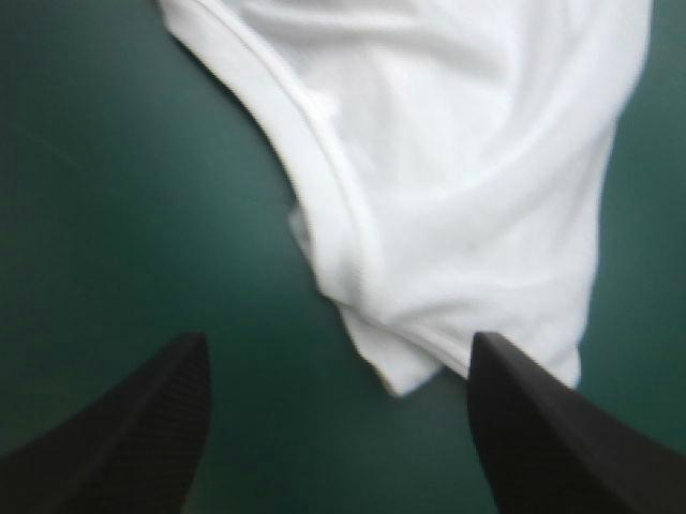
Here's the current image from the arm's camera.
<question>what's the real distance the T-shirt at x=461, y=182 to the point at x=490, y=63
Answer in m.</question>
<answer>Roughly 0.061 m</answer>
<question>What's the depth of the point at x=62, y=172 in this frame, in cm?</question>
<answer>Roughly 23.7 cm</answer>
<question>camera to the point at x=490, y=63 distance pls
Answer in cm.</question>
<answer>Roughly 25.2 cm</answer>
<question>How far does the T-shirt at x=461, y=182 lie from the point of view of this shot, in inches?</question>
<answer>Roughly 9.5 in</answer>
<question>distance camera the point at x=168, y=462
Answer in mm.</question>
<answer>Roughly 95 mm</answer>
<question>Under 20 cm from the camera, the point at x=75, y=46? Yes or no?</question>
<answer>No</answer>
